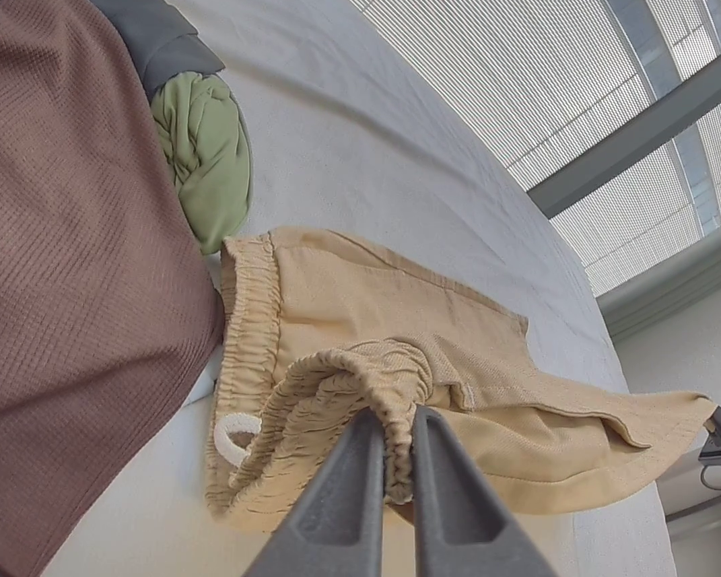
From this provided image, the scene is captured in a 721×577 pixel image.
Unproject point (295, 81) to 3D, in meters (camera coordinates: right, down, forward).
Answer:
(-0.082, -0.245, 0.370)

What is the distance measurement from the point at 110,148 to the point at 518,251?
74.4 cm

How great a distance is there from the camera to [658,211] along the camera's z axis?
1.278m

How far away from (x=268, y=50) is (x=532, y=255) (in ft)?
2.414

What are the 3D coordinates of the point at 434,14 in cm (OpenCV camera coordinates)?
(23.2, -88.8, 90.3)

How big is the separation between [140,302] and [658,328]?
2.343 meters

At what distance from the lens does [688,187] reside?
116.1 centimetres

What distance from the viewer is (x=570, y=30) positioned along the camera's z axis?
0.861m

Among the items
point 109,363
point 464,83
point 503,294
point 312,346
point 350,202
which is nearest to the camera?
point 109,363

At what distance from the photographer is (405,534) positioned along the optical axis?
0.722ft

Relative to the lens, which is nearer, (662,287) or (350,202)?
(350,202)

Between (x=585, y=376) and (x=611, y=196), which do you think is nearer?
(x=585, y=376)

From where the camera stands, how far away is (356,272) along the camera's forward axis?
0.948ft

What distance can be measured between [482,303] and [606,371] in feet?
2.349

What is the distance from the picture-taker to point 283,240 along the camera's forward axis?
23.1 cm

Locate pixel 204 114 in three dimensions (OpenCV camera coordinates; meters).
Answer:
(-0.105, -0.110, 0.201)

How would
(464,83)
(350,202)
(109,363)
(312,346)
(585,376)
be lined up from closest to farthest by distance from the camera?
(109,363) → (312,346) → (350,202) → (585,376) → (464,83)

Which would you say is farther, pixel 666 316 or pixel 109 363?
pixel 666 316

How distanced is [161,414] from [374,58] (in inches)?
30.42

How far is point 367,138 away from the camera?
0.445 meters

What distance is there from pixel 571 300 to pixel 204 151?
1.007m

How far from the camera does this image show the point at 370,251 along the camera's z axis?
1.017ft

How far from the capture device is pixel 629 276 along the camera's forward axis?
158.4 cm
